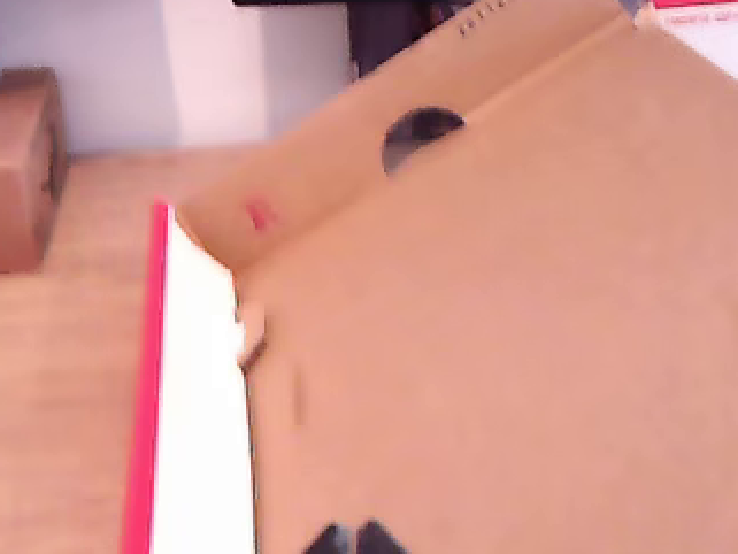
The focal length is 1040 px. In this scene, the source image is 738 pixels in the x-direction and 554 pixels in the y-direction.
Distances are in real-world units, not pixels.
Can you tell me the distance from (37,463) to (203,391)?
0.067 m

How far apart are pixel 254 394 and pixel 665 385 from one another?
157 mm

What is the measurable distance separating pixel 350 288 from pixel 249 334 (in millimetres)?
43

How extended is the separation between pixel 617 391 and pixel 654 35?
188 millimetres

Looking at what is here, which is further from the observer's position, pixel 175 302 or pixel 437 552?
pixel 175 302

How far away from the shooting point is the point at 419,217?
0.398 metres

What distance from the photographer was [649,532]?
0.227 m

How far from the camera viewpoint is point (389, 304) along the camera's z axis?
0.360 metres

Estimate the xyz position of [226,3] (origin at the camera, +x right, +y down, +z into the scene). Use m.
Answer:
(-0.080, -0.154, 0.593)

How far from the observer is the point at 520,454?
0.879 feet

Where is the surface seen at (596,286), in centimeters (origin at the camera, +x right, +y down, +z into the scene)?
(6.5, 0.3, 30.2)

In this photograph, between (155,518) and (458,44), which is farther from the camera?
(458,44)

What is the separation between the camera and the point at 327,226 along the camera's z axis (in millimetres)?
439

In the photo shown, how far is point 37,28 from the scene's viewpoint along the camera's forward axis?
0.586 m

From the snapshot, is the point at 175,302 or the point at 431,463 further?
the point at 175,302

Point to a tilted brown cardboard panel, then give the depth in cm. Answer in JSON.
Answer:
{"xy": [672, 362], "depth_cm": 26.2}

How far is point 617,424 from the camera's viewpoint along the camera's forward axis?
0.256 meters

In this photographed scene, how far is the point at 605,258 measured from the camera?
31.0 centimetres
